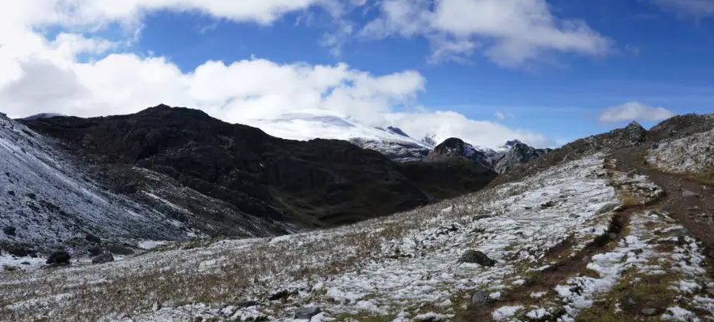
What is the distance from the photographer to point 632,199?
2482 cm

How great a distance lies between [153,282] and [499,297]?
59.8 ft

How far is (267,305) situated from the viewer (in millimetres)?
16643

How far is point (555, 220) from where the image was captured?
76.3ft

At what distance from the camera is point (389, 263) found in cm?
2105

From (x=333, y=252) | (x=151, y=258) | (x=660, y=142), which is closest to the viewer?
(x=333, y=252)

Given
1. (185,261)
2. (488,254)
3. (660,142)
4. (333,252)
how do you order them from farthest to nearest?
(660,142)
(185,261)
(333,252)
(488,254)

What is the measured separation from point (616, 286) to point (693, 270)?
268 cm

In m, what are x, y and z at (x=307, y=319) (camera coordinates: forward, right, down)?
(14.69, -1.63, 5.17)

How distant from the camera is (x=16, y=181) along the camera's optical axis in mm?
64864

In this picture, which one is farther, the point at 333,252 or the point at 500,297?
the point at 333,252

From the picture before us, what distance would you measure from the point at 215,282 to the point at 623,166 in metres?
34.4

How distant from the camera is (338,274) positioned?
787 inches

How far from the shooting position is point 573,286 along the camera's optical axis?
14.4m

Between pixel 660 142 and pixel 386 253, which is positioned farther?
pixel 660 142

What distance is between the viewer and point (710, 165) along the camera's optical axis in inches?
1230

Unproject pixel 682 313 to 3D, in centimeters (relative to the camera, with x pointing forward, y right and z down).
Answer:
(1193, 852, 399)

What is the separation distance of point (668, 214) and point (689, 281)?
8.98 metres

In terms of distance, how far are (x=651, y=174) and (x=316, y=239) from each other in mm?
25681

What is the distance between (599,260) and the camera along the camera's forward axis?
643 inches

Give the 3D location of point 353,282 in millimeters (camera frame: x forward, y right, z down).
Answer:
(18336, -165, 4961)

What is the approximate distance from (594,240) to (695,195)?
11.6 meters
